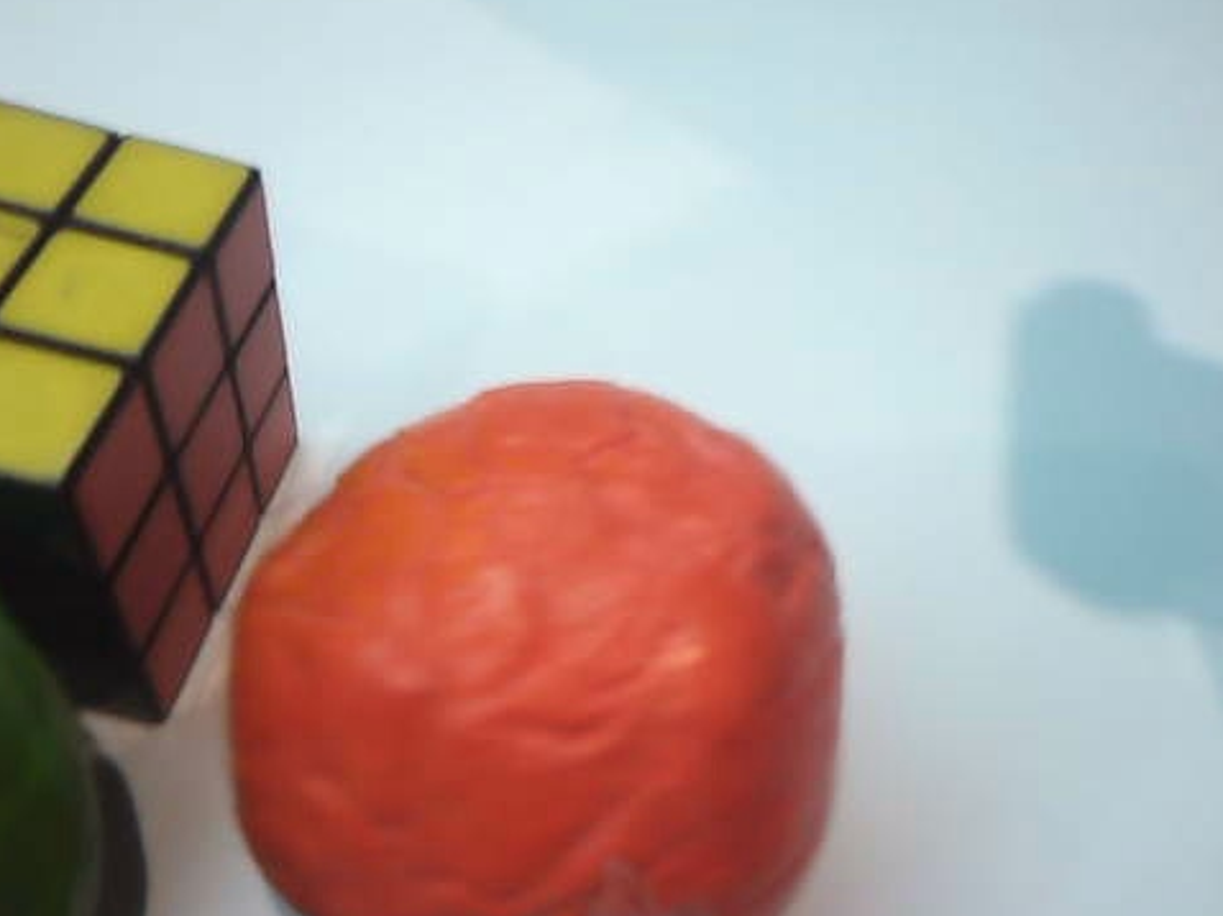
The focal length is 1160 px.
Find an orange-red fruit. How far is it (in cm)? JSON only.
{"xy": [536, 663], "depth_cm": 11.1}
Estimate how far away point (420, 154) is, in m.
0.249
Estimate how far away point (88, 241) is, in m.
0.142
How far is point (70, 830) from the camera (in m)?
0.118
